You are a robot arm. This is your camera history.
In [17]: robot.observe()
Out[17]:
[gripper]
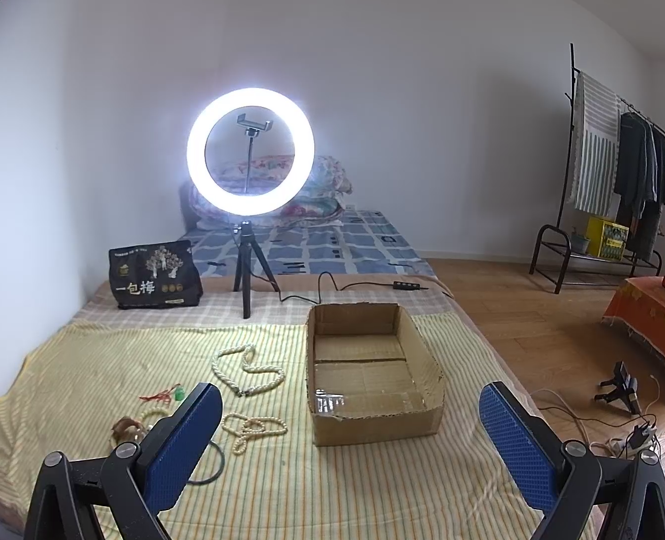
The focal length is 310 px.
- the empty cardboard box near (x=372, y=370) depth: 0.468 metres
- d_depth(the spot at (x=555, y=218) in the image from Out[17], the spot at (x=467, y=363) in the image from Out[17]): 1.416 metres
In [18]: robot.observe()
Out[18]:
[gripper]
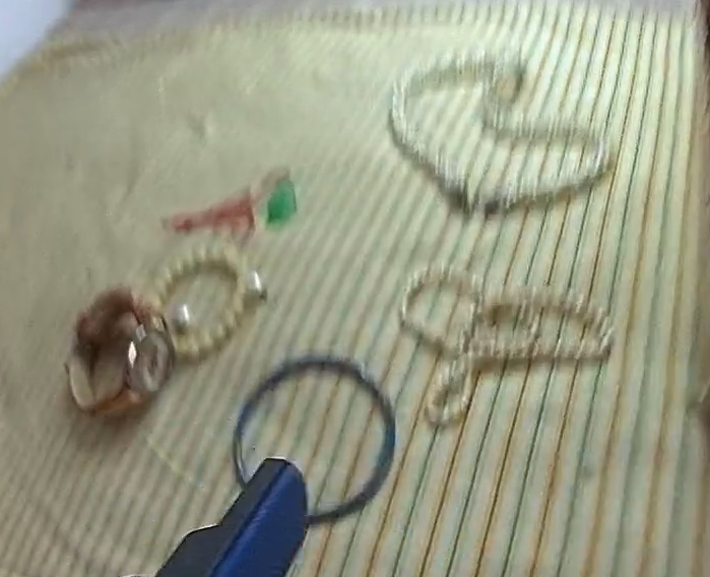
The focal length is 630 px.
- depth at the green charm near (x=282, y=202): 0.333 metres
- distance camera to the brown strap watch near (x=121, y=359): 0.305 metres
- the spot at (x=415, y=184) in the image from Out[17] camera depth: 1.823 metres
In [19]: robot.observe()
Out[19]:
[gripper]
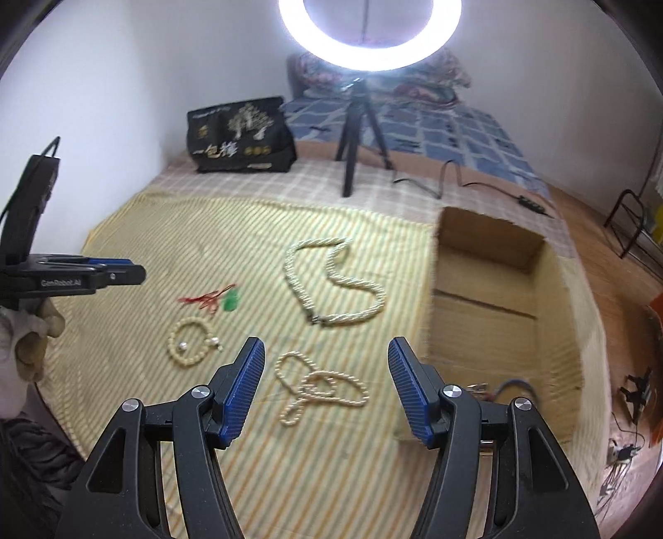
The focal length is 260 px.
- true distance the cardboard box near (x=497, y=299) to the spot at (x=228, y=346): 0.314 metres
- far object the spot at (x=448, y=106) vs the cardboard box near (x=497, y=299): The spot at (x=448, y=106)
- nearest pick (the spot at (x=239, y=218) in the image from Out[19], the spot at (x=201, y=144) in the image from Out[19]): The spot at (x=239, y=218) in the image from Out[19]
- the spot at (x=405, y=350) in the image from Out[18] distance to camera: 0.261 metres
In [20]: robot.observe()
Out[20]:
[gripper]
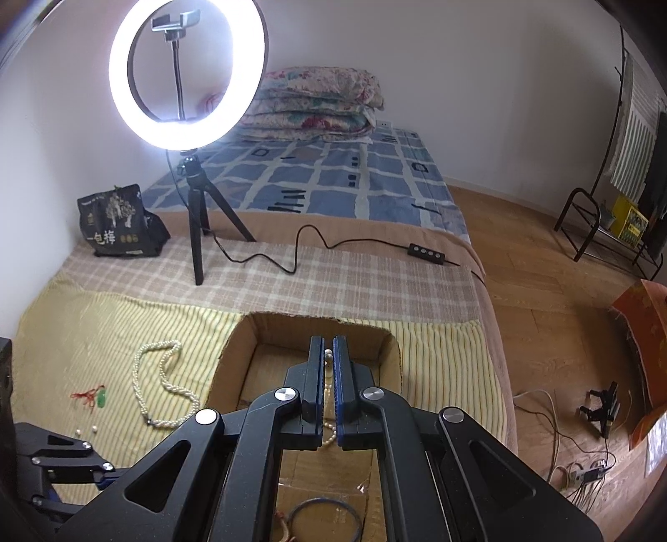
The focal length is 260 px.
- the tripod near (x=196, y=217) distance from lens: 0.358 metres
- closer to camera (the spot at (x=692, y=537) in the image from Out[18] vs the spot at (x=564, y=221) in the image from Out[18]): The spot at (x=692, y=537) in the image from Out[18]
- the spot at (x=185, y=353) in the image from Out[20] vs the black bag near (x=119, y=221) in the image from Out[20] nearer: The spot at (x=185, y=353) in the image from Out[20]
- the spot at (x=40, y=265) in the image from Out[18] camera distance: 0.364 metres
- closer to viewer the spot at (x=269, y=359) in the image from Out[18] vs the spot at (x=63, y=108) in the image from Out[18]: The spot at (x=269, y=359) in the image from Out[18]
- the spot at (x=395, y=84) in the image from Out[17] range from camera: 1.571 metres
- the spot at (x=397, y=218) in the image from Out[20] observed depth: 0.552 metres
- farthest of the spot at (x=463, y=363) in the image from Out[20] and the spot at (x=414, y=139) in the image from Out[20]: The spot at (x=414, y=139) in the image from Out[20]
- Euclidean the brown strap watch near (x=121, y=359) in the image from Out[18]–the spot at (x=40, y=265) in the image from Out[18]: 0.113 metres
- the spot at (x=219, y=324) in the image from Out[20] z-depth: 0.329 metres
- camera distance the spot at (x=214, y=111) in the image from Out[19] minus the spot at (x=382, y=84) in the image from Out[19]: -0.443 metres
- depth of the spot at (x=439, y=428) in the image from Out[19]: 0.062 metres
